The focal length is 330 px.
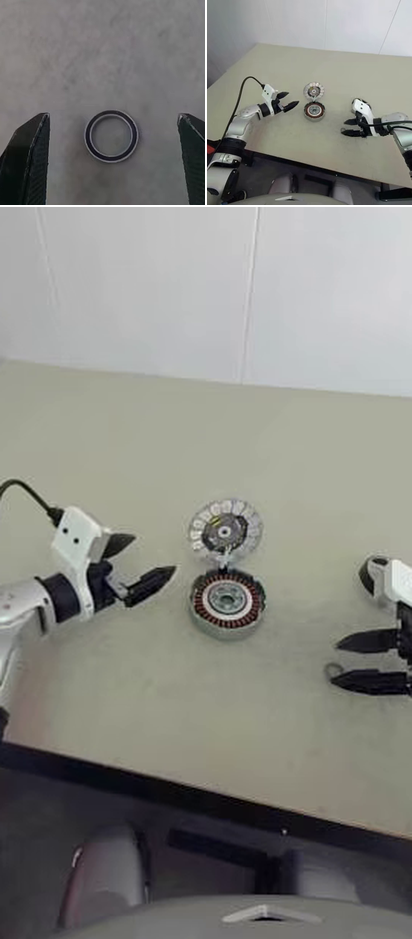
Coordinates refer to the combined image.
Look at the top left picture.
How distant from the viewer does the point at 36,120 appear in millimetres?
93

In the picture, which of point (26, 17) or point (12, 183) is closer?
point (12, 183)

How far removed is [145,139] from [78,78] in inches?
1.42

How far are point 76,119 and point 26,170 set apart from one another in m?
0.058

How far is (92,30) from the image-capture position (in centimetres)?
13.9

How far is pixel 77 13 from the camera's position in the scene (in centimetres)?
14.2

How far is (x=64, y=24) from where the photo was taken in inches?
5.56

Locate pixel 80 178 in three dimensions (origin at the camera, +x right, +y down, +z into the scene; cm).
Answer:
(-0.9, 2.8, 12.5)

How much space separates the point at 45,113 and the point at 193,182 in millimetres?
45

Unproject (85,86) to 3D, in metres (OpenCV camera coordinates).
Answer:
(-0.007, -0.007, 0.133)

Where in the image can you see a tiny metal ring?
(111, 136)

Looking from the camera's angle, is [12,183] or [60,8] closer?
[12,183]

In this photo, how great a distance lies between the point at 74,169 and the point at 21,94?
0.038 meters

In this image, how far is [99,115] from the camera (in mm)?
129

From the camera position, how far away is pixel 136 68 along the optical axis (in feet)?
0.435

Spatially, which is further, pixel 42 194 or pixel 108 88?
pixel 108 88

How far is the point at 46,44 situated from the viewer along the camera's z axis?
140 mm

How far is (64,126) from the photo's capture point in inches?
5.13
